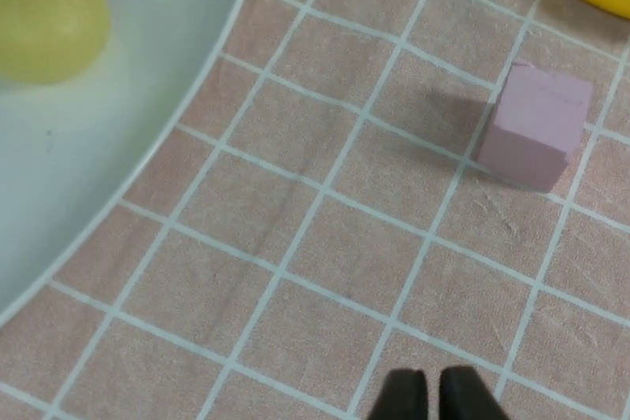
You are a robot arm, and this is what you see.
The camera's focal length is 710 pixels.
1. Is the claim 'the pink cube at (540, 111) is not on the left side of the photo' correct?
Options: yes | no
yes
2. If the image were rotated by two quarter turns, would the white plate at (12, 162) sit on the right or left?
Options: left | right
right
